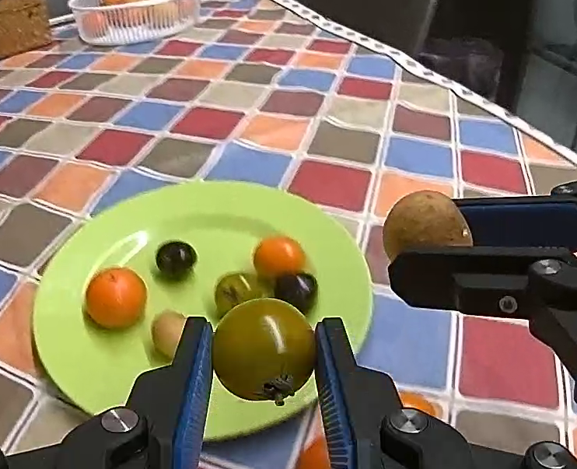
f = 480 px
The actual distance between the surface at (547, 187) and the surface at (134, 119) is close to 46 centimeters.
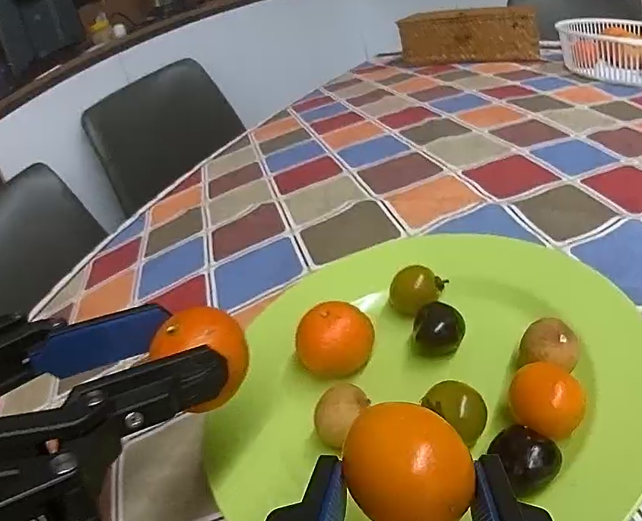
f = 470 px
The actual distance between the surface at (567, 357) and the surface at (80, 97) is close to 111 centimeters.
